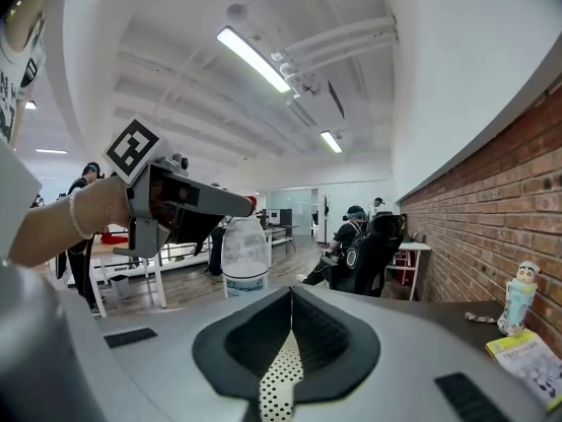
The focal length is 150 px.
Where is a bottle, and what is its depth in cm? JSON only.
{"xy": [246, 254], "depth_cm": 17.7}
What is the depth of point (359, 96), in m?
2.33
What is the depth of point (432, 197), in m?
1.29
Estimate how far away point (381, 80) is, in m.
1.79
